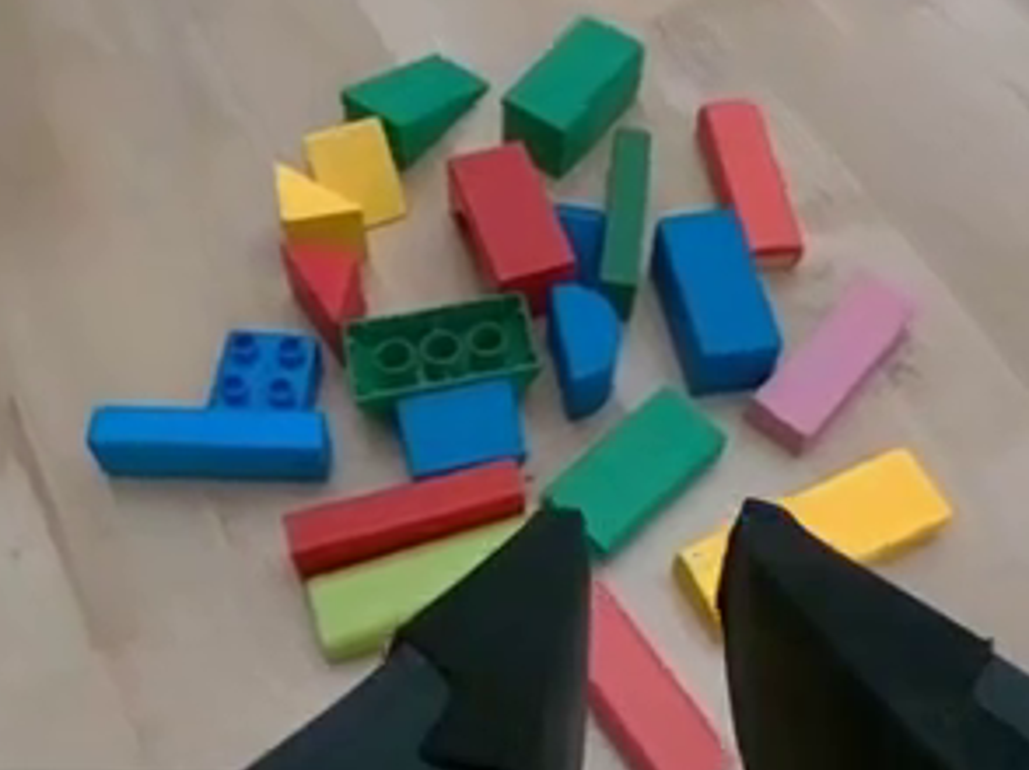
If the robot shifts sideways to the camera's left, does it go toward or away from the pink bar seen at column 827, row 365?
Away from.
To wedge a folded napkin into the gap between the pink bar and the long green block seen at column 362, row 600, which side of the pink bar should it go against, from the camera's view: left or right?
Left.
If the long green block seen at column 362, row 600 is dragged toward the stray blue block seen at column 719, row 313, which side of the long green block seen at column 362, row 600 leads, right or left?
Right.
